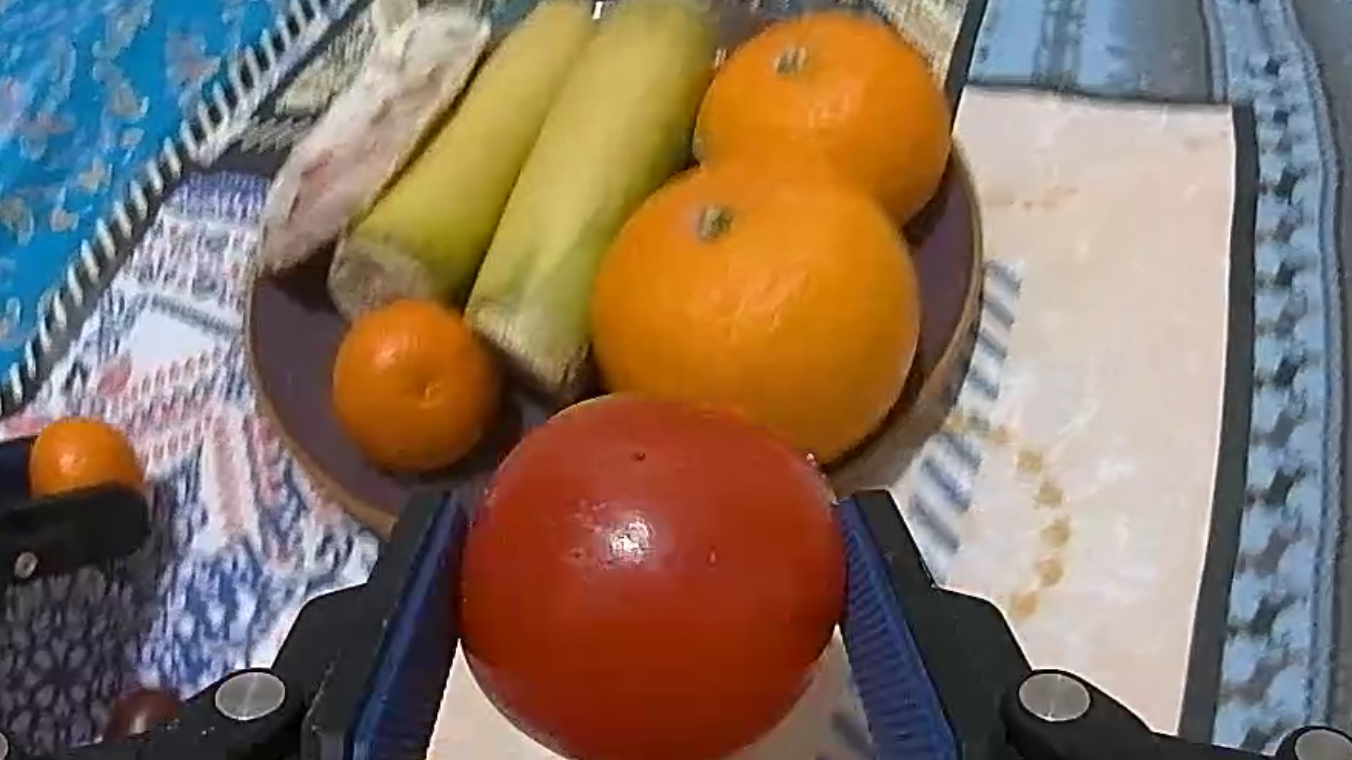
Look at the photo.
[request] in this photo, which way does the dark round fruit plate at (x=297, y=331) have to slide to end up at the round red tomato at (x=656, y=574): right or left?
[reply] right
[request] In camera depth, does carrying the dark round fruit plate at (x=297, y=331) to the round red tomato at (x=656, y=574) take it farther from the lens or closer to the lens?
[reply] closer
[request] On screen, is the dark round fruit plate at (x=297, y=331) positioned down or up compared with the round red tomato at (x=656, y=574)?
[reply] up
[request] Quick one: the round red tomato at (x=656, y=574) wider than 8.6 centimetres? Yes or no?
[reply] No.
